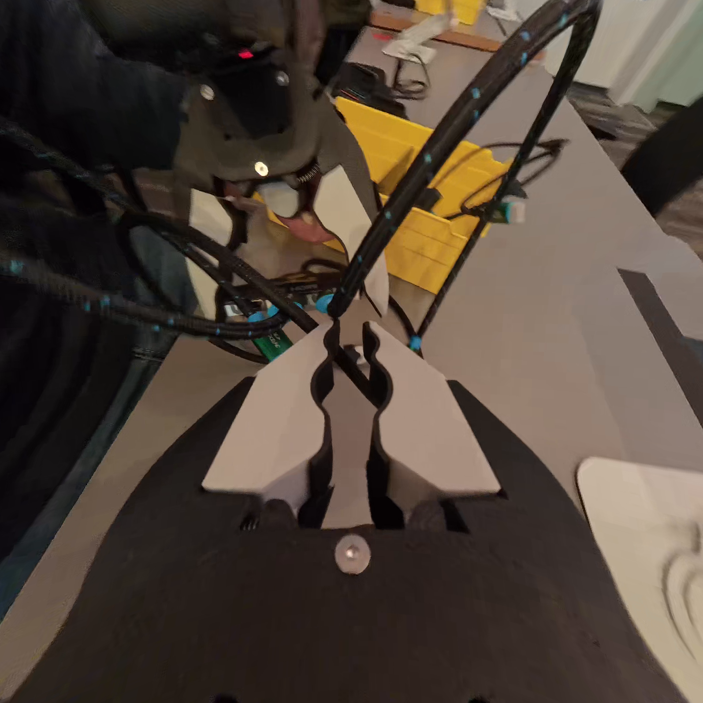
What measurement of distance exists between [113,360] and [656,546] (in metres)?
0.518

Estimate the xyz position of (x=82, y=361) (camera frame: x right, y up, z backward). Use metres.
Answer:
(-0.246, -0.010, -0.269)

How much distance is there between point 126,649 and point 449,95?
1.180m

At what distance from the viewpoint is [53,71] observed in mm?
241

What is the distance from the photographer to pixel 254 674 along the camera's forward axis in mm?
38

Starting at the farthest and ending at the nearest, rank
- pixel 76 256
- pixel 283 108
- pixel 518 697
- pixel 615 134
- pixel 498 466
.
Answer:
pixel 615 134, pixel 76 256, pixel 283 108, pixel 498 466, pixel 518 697

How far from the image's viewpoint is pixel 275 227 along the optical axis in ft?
1.391

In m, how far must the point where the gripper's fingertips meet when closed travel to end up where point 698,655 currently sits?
0.341

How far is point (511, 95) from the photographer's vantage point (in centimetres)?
94.8

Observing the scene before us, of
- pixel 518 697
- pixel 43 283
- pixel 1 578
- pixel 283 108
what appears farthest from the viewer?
pixel 1 578

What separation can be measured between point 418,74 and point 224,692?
1.321 metres

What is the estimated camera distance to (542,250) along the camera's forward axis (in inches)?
18.80

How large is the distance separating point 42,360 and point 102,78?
0.787ft

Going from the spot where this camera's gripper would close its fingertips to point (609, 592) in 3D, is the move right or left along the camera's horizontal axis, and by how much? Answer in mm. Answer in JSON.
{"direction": "right", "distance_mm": 42}

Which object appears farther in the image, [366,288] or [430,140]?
[366,288]

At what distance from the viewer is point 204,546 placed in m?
0.053

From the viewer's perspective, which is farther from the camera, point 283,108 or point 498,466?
point 283,108

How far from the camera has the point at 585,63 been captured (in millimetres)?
3517

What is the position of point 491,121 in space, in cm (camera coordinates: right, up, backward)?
(37.5, 61.8, -79.2)

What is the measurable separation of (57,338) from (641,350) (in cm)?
64.5

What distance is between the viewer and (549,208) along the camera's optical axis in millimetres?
561

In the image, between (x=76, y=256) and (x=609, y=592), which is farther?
(x=76, y=256)

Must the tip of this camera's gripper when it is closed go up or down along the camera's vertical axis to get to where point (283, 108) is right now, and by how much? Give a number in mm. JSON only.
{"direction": "up", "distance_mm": 113}

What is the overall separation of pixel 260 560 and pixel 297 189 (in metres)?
0.199

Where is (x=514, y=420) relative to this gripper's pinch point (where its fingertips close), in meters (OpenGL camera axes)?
(0.167, -0.085, -0.149)

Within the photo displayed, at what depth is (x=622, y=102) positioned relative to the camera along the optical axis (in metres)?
3.515

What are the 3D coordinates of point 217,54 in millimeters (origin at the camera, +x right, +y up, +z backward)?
(-47, 105, -104)
